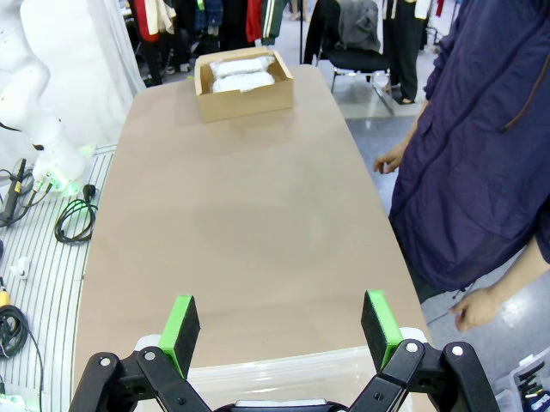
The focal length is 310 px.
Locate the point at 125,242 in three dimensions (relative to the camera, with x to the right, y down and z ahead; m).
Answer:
(-0.295, 0.060, 0.565)

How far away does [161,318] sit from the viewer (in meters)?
0.472

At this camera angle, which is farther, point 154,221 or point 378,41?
point 378,41

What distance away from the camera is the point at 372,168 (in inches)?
74.38

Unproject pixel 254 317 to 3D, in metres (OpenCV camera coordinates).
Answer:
(-0.032, 0.165, 0.470)

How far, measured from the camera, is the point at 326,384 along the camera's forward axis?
0.400 m

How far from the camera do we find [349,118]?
2.222 m

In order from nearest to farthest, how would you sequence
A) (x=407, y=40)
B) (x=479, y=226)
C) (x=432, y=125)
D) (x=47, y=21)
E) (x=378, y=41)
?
(x=479, y=226) < (x=432, y=125) < (x=47, y=21) < (x=407, y=40) < (x=378, y=41)

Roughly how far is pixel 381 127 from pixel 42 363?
7.578ft

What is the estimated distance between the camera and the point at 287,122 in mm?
759

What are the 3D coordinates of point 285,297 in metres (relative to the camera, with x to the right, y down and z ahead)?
(0.016, 0.137, 0.489)

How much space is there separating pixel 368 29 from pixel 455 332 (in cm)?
205.0

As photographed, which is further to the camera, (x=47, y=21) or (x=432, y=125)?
(x=47, y=21)

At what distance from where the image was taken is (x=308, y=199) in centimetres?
60.7

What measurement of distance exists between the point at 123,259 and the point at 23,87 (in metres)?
0.565

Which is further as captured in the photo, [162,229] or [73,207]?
[73,207]

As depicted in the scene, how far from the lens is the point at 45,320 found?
0.594 meters

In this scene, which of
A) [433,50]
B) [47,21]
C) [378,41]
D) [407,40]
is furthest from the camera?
[433,50]

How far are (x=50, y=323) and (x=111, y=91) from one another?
160.6cm

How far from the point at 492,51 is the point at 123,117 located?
6.886 feet

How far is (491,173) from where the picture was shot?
427mm

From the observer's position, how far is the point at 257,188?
24.80 inches

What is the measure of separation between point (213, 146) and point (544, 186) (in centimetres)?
67.8
